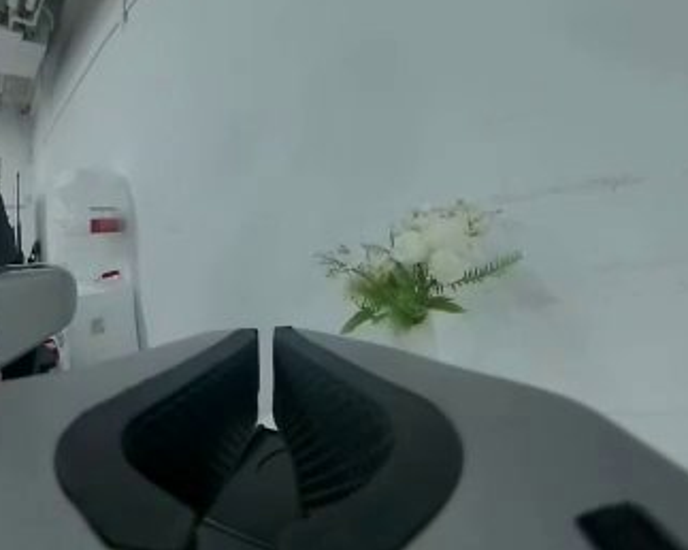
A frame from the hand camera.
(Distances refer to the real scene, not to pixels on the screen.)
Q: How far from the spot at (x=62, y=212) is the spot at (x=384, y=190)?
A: around 110.2 cm
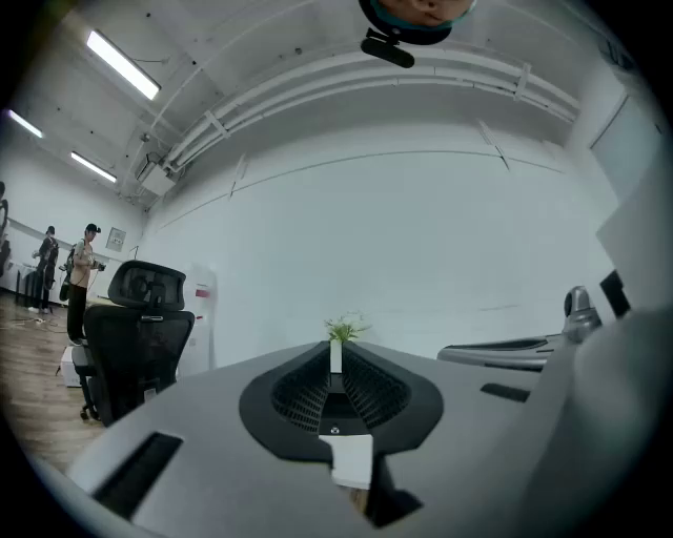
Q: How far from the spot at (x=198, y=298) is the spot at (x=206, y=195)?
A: around 135.4 cm
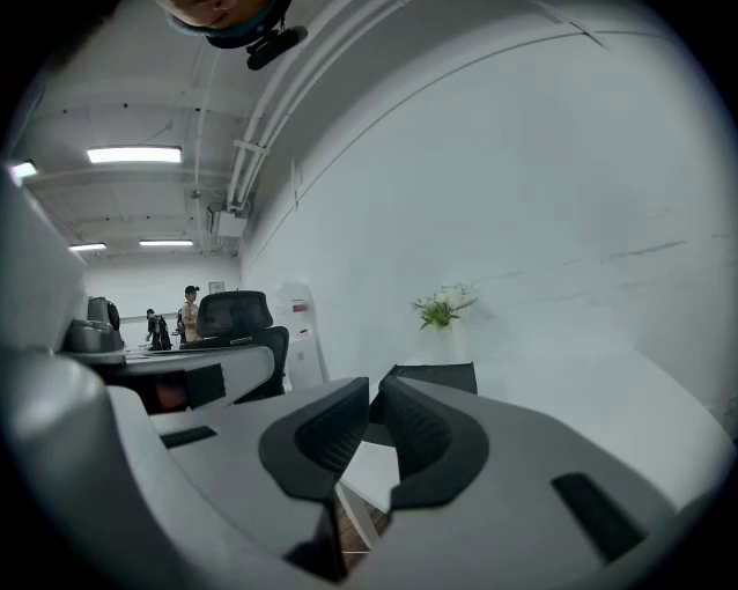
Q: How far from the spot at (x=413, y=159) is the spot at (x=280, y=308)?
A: around 126.9 cm
